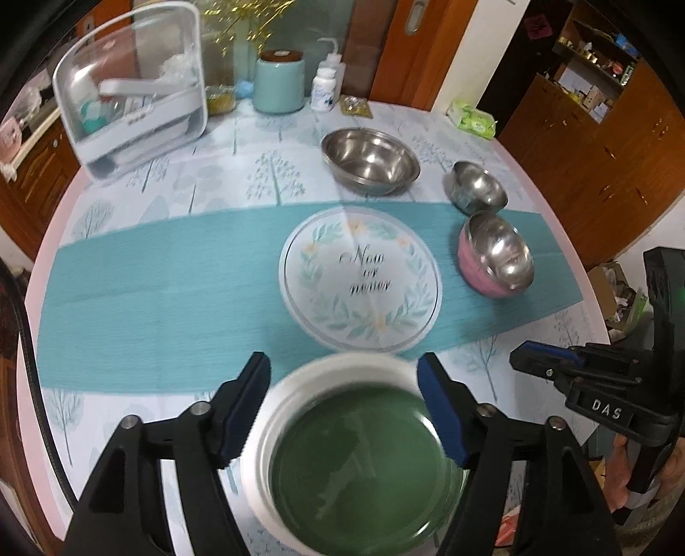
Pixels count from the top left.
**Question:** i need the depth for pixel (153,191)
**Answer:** ~313 mm

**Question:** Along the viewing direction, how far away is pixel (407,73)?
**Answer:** ~496 mm

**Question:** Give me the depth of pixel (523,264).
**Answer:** ~302 mm

